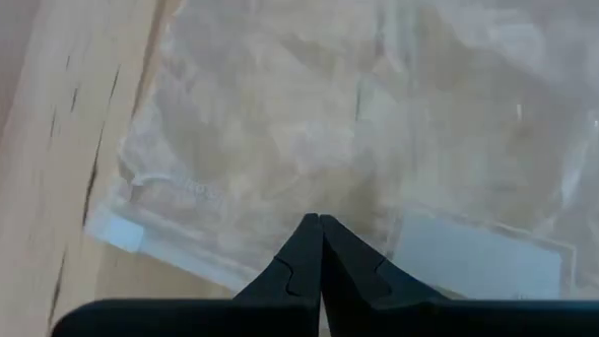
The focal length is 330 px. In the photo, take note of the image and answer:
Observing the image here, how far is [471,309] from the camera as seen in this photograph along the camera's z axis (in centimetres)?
3.5

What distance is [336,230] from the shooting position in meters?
0.093

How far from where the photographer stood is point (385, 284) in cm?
6.5

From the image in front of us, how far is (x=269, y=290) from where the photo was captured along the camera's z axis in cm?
6.0

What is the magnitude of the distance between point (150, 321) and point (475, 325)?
35 mm

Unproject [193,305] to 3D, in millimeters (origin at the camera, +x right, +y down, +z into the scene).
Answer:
(-11, 14, 34)

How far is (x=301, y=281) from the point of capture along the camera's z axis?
0.063m

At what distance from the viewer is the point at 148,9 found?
0.539 feet

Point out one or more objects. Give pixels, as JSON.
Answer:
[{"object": "clear plastic bag", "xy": [301, 123]}]

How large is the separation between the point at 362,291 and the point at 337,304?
1.9 cm

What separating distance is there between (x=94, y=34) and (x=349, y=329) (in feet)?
0.584

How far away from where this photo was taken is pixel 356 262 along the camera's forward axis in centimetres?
7.4

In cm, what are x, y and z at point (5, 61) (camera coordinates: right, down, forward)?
(-14.7, -5.3, 16.1)

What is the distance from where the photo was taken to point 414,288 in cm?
6.5
